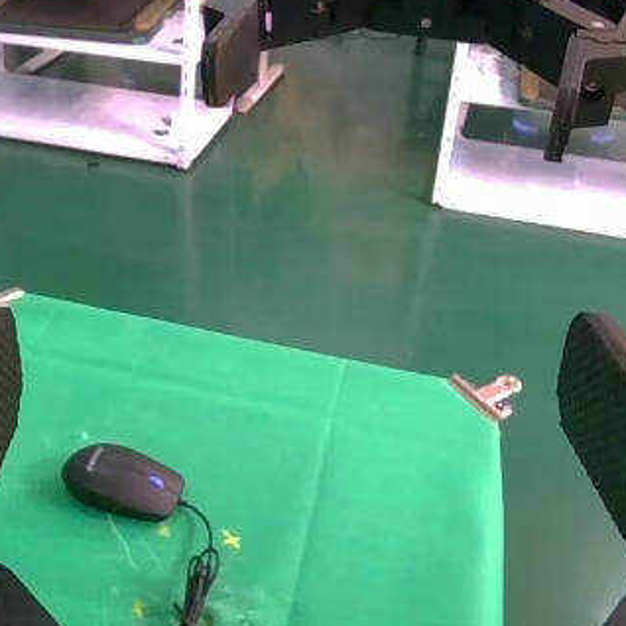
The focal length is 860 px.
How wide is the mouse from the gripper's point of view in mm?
55 millimetres

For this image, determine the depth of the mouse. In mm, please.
713 millimetres

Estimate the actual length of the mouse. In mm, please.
101 millimetres

